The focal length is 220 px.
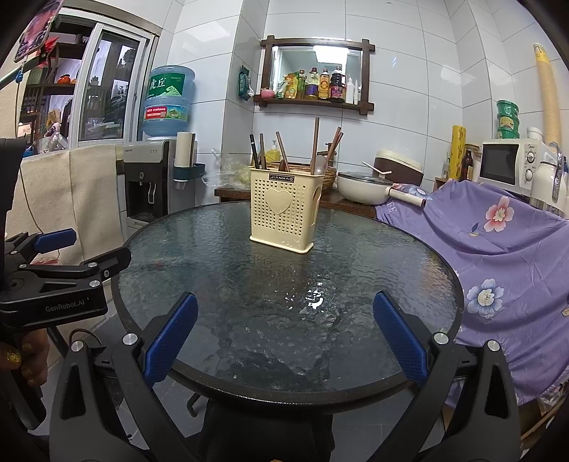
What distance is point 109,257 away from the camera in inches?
5.00

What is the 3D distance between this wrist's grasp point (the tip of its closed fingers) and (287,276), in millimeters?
228

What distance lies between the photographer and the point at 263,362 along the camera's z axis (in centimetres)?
18.8

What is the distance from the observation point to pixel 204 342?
0.20 meters

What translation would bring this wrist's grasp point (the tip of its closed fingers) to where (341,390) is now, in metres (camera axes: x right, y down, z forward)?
(0.050, 0.109, 0.023)

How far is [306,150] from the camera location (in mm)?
1355

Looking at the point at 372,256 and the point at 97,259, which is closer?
the point at 97,259

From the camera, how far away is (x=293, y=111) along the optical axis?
129.1cm

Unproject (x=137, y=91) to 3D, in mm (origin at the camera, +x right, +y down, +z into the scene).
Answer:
(-855, -803, 864)

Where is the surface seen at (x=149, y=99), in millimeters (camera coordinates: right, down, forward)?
(-675, -648, 798)

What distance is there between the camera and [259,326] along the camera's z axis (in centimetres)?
23.9

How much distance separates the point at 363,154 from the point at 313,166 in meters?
1.04

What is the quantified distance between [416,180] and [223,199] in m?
1.07

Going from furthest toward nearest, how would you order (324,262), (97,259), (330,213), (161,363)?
1. (330,213)
2. (324,262)
3. (97,259)
4. (161,363)

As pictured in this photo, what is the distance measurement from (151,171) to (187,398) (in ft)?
3.36

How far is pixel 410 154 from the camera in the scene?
119.8 centimetres

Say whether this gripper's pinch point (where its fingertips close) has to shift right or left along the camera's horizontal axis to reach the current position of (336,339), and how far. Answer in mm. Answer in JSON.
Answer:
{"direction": "right", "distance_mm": 58}

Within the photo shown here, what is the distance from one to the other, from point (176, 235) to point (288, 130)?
44.44 inches

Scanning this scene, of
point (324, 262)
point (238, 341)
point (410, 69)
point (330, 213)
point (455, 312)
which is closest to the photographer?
point (238, 341)

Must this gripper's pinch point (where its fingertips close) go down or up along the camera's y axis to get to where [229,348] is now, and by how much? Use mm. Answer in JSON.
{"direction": "down", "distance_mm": 89}

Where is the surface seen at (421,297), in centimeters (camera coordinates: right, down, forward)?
(22.9, 11.5, 30.1)

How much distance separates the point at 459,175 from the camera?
96.9 cm

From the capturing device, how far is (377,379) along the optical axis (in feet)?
0.54

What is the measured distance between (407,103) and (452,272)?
1240mm

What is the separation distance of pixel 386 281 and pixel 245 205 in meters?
0.56

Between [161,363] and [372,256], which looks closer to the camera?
[161,363]

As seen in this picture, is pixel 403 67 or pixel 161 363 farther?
pixel 403 67
